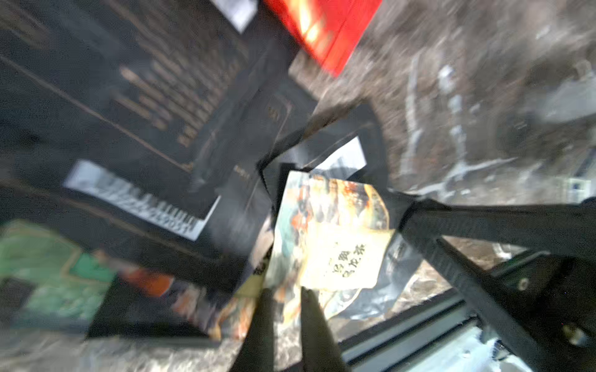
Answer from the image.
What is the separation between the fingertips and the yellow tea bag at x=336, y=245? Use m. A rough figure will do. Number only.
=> 0.03
